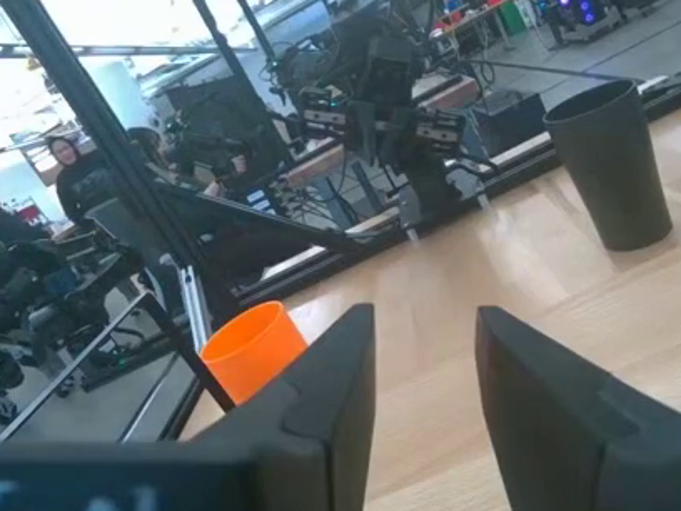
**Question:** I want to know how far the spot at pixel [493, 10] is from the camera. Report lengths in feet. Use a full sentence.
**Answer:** From the lens, the spot at pixel [493, 10] is about 14.6ft away.

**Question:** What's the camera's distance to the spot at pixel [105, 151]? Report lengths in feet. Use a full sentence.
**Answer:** Along the camera's viewing axis, the spot at pixel [105, 151] is 2.5ft out.

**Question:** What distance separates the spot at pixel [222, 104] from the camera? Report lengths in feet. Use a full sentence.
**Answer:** From where the picture was taken, the spot at pixel [222, 104] is about 7.4ft away.

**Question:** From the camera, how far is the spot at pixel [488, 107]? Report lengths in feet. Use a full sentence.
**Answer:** The estimated depth of the spot at pixel [488, 107] from the camera is 8.8ft.

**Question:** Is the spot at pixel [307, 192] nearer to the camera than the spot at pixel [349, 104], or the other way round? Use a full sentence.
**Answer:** Of the spot at pixel [349, 104] and the spot at pixel [307, 192], nearest the camera position is the spot at pixel [349, 104].

